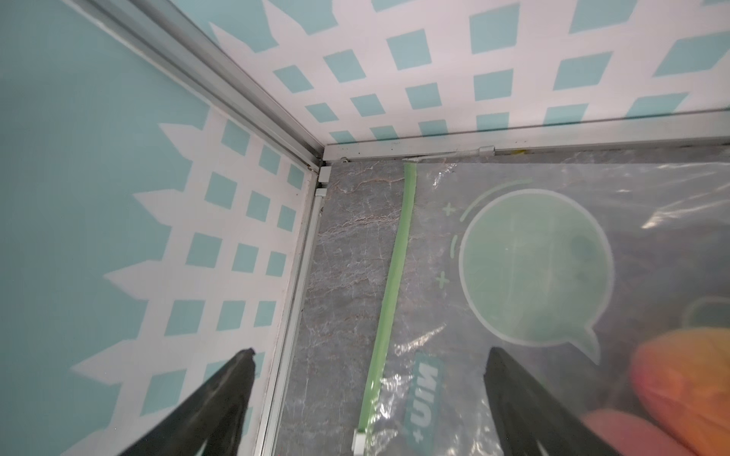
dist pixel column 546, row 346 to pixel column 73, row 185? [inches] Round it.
14 in
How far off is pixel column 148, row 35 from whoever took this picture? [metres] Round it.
0.19 m
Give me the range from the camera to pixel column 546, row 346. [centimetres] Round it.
19 cm
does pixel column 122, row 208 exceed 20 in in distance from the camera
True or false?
false
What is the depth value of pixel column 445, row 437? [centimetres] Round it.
20 cm
